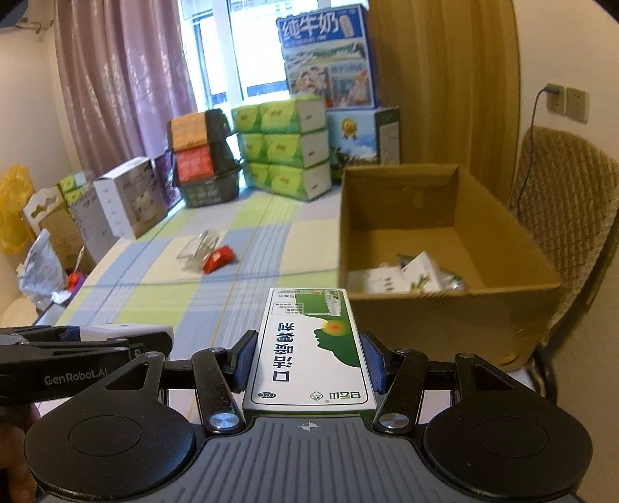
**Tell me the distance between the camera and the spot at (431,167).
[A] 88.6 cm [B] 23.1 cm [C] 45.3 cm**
C

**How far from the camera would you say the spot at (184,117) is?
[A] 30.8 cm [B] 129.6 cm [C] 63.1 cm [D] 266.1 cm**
C

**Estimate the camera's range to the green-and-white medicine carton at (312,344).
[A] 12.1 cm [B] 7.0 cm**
A

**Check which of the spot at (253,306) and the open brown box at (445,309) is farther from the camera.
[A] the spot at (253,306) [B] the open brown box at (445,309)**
A

